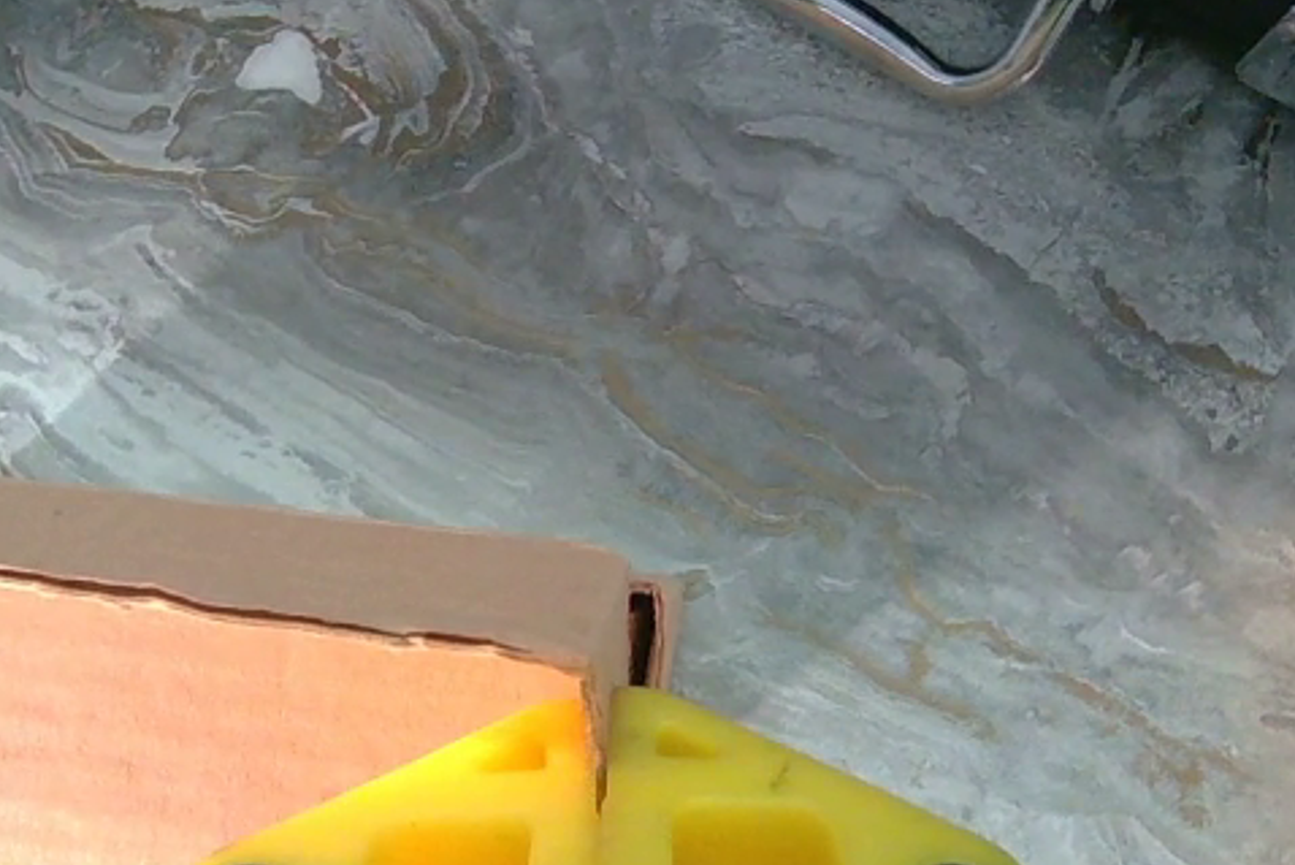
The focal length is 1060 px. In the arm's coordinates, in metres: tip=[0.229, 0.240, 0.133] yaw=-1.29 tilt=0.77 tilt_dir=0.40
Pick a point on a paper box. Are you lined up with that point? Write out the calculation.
Paper box: at (9, 698)
Where the gripper would land, going straight down: (669, 726)
Gap right in the picture ≈ -0.060 m
Gap up in the picture ≈ 0.006 m
Picture right, in the arm's axes = (cos(yaw), sin(yaw)) = (cos(-1.29), sin(-1.29)) = (0.277, -0.961)
Picture up, in the arm's axes = (-sin(yaw), cos(yaw)) = (0.961, 0.277)
Move = gap right * picture right + gap up * picture up = -0.060 * (0.277, -0.961) + 0.006 * (0.961, 0.277) = (-0.011, 0.059) m
Target = tip + move = (0.229, 0.240) + (-0.011, 0.059) = (0.218, 0.299) m
Distance to move = sqrt((-0.011)^2 + 0.059^2) = 0.060 m
Lined up (within 0.02 m)? 0.060 >= 0.02, so no
